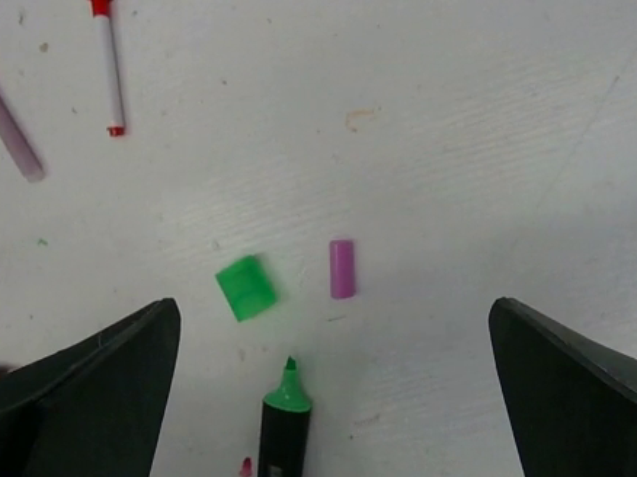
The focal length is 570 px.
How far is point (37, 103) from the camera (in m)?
0.366
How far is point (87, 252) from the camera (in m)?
0.362
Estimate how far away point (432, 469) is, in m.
0.301
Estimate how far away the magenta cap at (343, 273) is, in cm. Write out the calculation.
Real size: about 3.2 cm
Endpoints: (343, 239), (343, 298)
Apparent size = 298 - 239 = 59 px
Distance from the camera = focal length * real size / apparent size = 570 * 3.2 / 59 = 30.9 cm
